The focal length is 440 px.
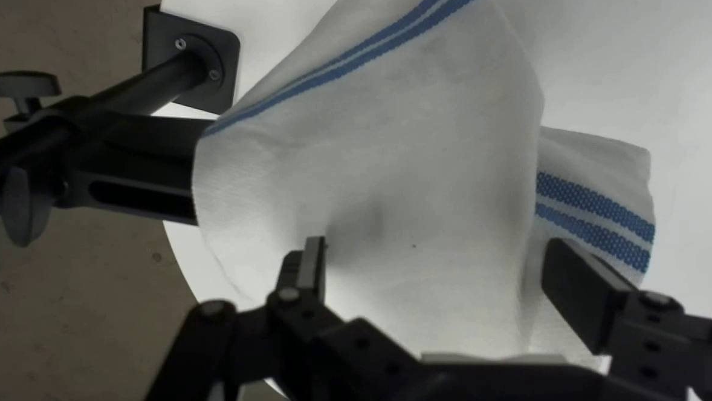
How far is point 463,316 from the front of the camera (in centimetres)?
15.7

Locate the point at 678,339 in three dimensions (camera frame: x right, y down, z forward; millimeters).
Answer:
(71, 30, 97)

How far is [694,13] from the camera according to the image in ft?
1.078

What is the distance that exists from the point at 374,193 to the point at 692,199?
1.236 ft

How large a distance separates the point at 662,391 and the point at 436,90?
0.114 metres

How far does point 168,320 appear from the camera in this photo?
1672mm

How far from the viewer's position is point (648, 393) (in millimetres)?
80

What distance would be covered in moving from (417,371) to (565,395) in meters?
0.030

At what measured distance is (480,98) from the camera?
160 mm

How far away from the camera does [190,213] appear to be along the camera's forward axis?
0.620 ft

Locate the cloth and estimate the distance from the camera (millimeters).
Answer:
(423, 164), 159 millimeters

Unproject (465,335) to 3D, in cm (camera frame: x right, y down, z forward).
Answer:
(3.9, 4.8, 15.7)

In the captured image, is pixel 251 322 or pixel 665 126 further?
pixel 665 126

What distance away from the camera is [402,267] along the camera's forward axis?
15.9 centimetres

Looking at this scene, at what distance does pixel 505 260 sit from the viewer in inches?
6.01

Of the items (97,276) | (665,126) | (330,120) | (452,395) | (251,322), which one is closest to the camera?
(452,395)

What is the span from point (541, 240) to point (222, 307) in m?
0.109

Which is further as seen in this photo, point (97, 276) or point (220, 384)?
point (97, 276)
